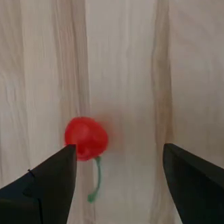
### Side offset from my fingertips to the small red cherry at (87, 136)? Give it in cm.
1.7 centimeters left

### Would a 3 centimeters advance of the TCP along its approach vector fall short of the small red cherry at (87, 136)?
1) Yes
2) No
2) No

